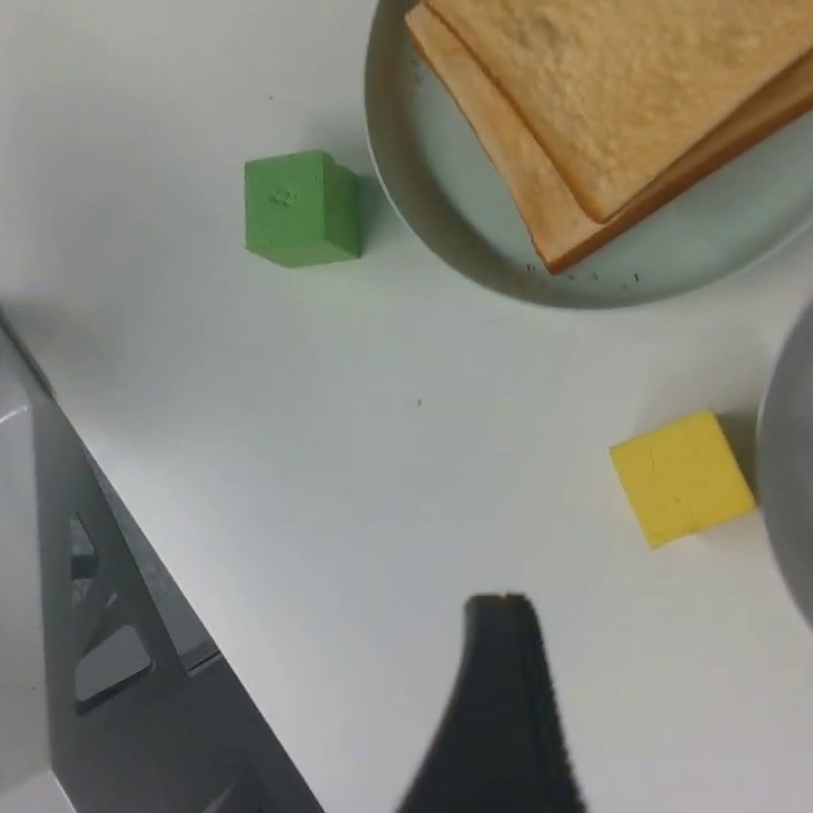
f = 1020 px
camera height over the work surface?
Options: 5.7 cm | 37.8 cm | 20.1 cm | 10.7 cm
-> 37.8 cm
